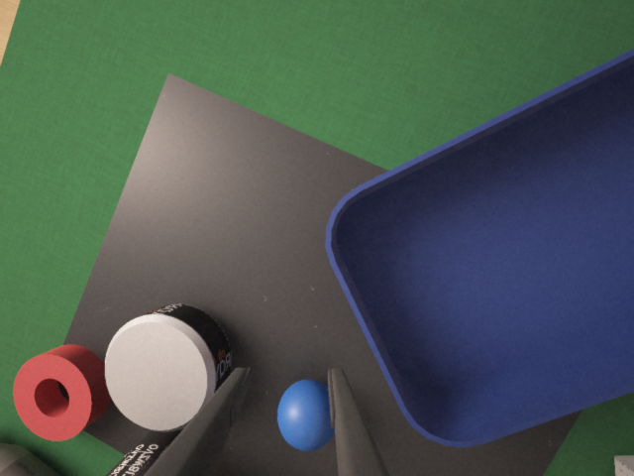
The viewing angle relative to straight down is 8 deg.
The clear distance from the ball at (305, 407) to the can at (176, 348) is 0.045 metres.
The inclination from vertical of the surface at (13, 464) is 0 deg.
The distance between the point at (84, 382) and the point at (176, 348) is 0.098 metres.
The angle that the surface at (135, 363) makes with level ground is 0 deg.
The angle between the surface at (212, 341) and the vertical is 0 deg.
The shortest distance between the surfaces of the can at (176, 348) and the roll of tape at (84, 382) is 0.029 metres.
